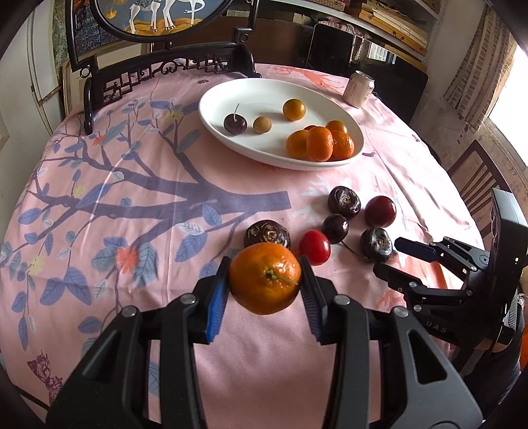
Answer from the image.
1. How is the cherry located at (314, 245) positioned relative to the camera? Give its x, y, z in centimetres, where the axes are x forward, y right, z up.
(16.9, 4.3, -3.1)
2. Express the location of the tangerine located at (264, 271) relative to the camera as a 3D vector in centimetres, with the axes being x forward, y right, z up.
(9.3, 0.0, -3.0)
